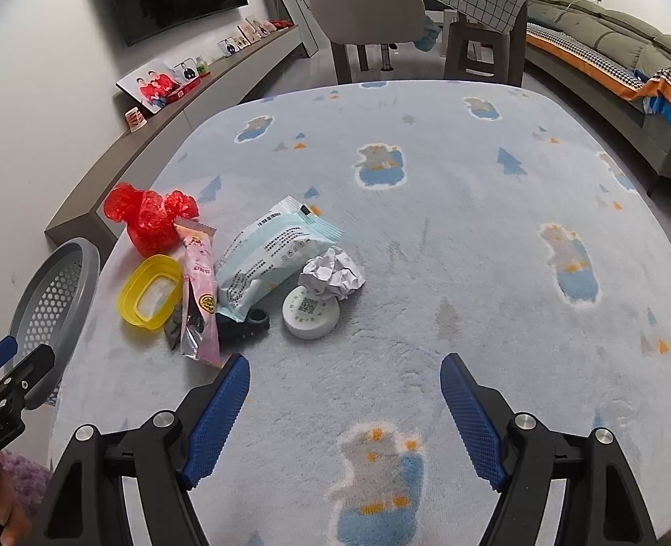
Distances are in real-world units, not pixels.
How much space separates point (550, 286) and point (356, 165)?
226 millimetres

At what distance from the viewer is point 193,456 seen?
61mm

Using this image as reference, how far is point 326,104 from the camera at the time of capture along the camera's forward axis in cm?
43.3

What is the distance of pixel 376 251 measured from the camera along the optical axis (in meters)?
0.237

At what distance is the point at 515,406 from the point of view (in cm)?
14.7

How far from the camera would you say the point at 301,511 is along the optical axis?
134 mm

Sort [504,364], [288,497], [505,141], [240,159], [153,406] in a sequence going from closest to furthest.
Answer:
[288,497] → [504,364] → [153,406] → [505,141] → [240,159]

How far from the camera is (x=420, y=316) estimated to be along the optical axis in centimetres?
19.8

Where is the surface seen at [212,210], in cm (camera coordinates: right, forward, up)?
(-13.7, 31.1, 7.1)

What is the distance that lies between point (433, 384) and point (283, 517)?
124 millimetres

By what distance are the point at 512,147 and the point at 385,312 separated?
10.90 inches

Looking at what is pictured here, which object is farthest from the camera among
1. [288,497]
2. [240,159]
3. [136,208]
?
[240,159]

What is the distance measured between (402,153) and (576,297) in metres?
0.234

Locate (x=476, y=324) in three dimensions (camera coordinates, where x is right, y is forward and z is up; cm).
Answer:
(9.6, 18.6, -3.4)

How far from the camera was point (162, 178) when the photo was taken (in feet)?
1.295

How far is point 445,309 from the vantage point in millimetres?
197

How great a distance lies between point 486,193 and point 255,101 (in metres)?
0.477

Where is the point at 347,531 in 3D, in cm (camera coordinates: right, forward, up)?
(0.5, 12.3, -14.5)

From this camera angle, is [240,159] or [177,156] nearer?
[240,159]

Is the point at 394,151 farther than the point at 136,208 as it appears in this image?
Yes

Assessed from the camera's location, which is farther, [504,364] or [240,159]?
[240,159]

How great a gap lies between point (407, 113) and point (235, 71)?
126.3 centimetres

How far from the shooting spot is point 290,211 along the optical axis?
0.228 metres
